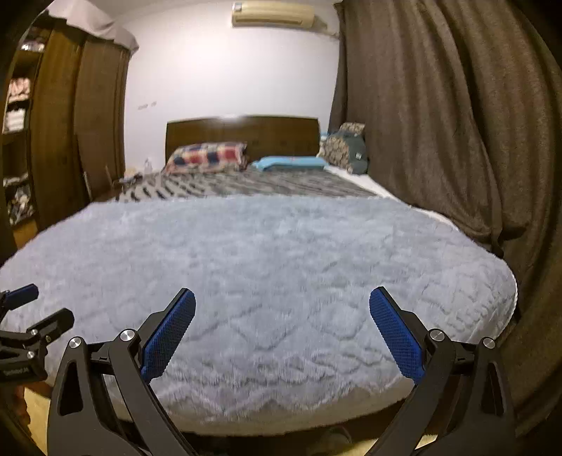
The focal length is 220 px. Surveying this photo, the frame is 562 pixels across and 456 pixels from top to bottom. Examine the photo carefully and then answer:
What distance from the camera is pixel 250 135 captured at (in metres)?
1.852

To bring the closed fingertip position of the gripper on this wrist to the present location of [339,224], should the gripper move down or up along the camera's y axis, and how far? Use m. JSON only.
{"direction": "up", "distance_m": 0.055}

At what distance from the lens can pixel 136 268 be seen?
348 millimetres

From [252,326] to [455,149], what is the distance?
1035 mm

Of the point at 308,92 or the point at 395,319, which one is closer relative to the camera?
the point at 395,319

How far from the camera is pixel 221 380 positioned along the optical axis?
189mm

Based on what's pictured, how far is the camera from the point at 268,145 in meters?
1.901

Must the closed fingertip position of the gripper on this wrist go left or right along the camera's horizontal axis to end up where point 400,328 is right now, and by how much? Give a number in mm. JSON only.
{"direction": "right", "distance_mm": 49}

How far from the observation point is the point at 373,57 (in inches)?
42.58

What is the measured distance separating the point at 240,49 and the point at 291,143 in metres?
1.157

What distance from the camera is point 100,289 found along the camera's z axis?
0.271m

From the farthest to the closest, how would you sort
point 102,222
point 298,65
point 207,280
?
point 298,65, point 102,222, point 207,280

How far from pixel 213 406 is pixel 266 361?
0.283 feet

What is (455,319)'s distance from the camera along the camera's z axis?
23.2cm

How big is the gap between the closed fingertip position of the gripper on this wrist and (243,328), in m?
0.145

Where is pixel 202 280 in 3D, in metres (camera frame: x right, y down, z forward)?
(-0.127, 0.079, 0.328)

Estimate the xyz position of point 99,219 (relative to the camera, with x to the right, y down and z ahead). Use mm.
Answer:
(-647, -44, 575)

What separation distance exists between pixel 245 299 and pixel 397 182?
1086 millimetres

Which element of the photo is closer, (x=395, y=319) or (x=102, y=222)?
(x=395, y=319)

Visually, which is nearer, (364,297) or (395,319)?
(395,319)

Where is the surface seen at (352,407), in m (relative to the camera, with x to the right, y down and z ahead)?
(0.083, 0.202, 0.177)

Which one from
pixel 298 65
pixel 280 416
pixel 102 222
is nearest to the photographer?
pixel 280 416

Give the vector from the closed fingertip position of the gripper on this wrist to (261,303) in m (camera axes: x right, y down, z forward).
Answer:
(-0.026, 0.061, 0.150)

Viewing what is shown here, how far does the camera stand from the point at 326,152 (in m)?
1.854

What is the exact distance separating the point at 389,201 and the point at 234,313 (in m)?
0.832

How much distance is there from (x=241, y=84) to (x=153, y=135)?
1.008 m

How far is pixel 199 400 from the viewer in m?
0.176
